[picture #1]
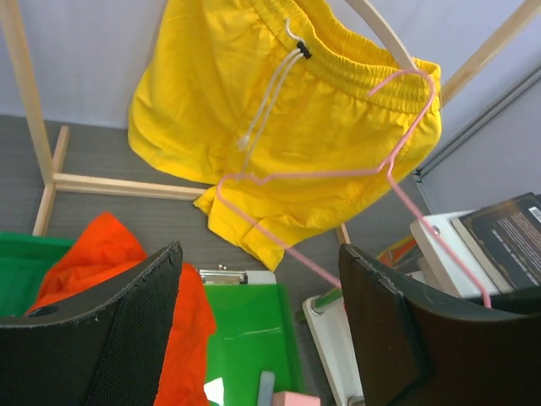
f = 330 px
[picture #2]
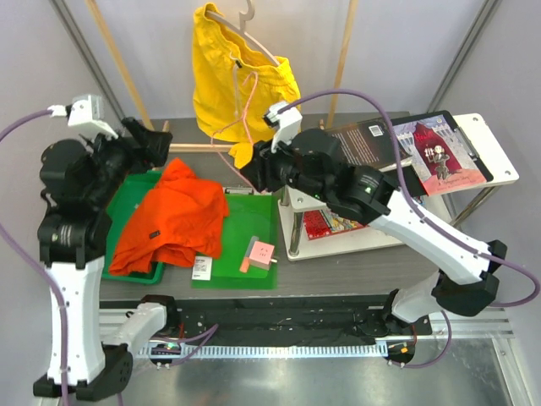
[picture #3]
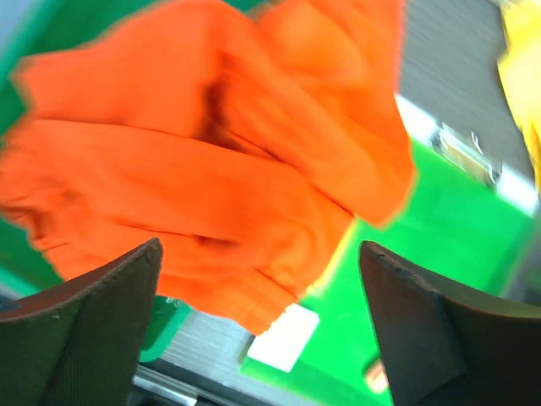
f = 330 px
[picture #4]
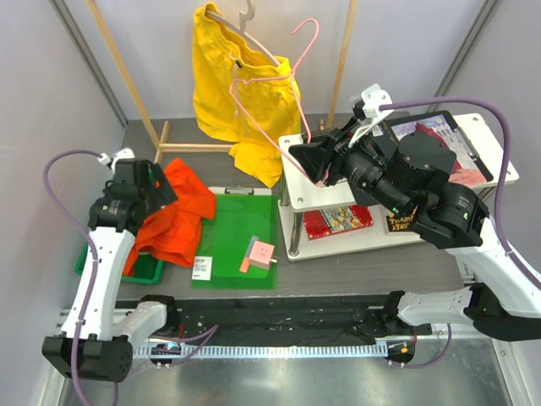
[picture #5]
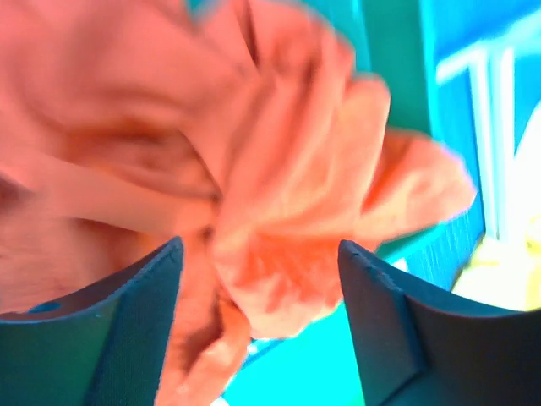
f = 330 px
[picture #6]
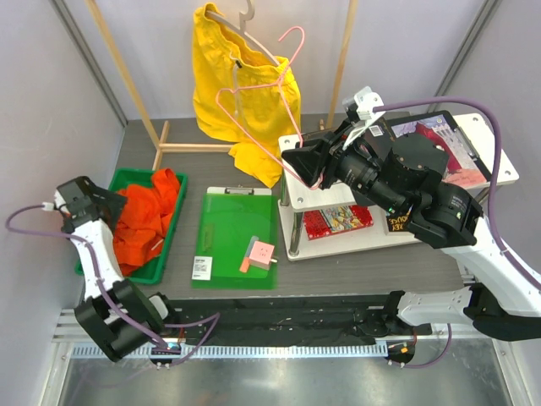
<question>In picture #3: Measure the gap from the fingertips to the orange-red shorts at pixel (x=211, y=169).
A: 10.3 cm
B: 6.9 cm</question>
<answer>A: 10.3 cm</answer>
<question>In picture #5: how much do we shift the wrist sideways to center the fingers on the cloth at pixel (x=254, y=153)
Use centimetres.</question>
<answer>left 0.6 cm</answer>
